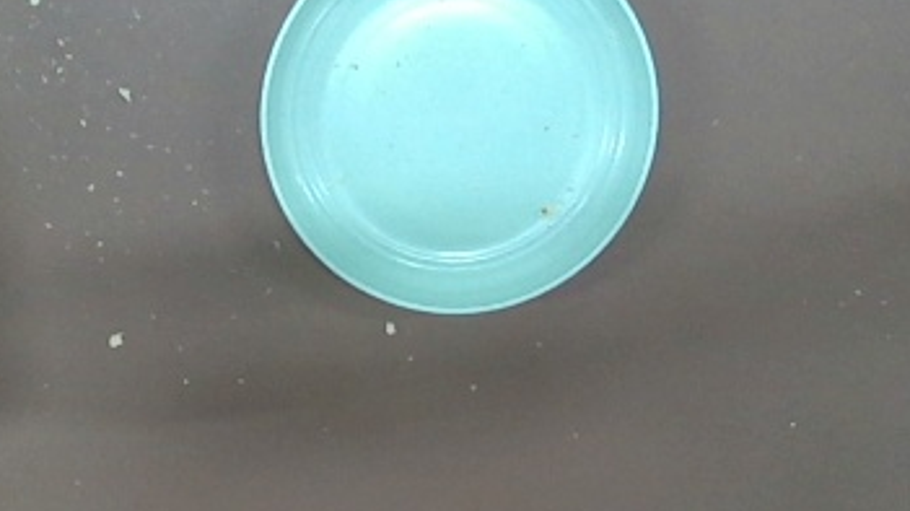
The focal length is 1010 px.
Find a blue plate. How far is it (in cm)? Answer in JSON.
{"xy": [462, 102], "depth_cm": 51.8}
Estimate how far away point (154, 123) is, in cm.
52.5
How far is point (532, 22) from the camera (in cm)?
50.5
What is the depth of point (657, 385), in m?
0.56
